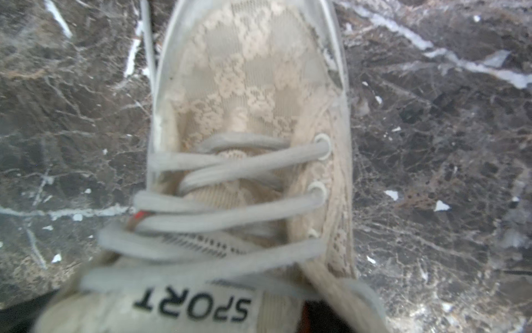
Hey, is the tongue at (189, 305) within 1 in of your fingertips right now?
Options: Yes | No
No
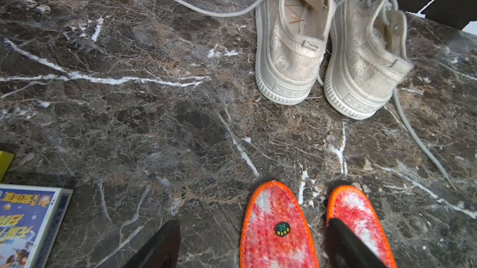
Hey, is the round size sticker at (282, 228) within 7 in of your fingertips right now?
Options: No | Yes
Yes
